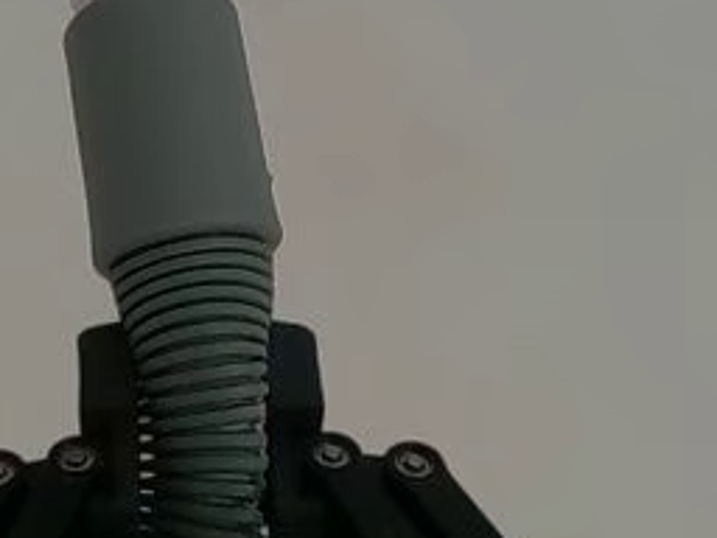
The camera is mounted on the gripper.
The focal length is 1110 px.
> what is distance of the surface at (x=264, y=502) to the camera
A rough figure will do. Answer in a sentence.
From the viewpoint of this photo, the surface at (x=264, y=502) is 157 millimetres away.
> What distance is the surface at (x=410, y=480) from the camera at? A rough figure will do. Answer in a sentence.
From the viewpoint of this photo, the surface at (x=410, y=480) is 158 millimetres away.
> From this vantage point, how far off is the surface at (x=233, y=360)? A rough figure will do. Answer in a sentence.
The surface at (x=233, y=360) is at a depth of 160 millimetres.
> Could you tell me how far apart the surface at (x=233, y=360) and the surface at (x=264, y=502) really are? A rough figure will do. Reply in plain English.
Straight-line distance, the surface at (x=233, y=360) to the surface at (x=264, y=502): 21 millimetres.
